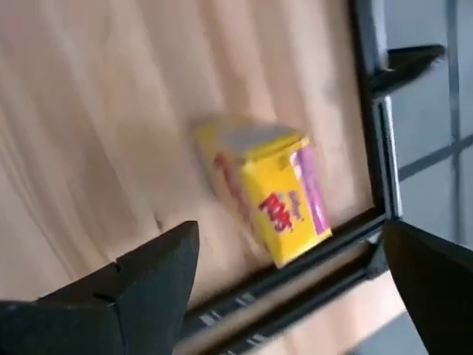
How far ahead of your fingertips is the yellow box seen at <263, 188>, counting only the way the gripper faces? 0.060 metres ahead.
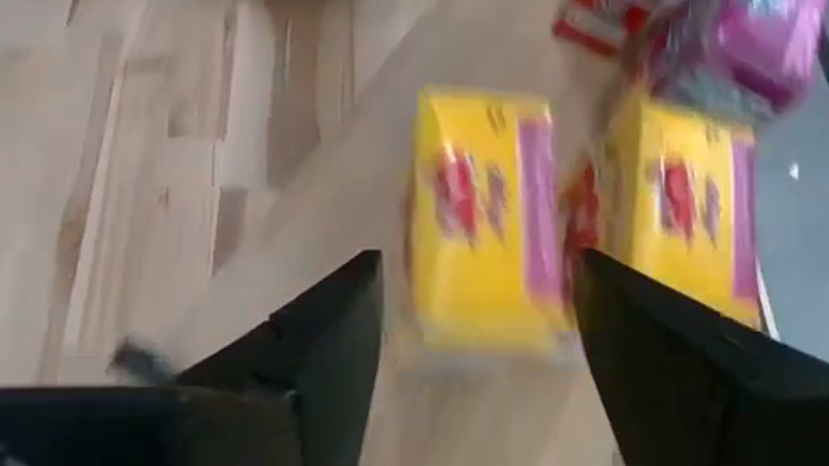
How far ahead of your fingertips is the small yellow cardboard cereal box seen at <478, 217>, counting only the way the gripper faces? 0.024 metres ahead.
